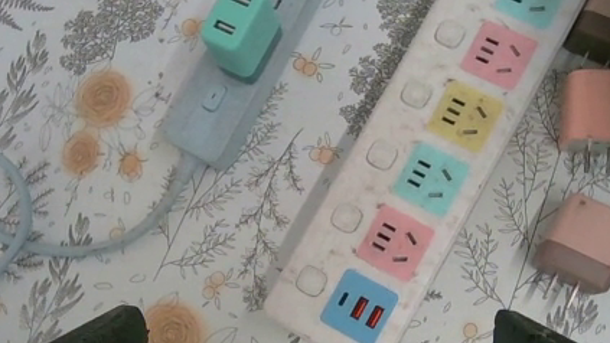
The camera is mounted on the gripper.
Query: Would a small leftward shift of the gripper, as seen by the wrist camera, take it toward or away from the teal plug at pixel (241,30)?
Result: Toward
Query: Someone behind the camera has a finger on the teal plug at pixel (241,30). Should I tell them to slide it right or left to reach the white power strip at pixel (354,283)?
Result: Right
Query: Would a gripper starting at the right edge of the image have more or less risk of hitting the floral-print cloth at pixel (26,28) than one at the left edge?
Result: Less
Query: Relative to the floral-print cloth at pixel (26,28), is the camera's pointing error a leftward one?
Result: No
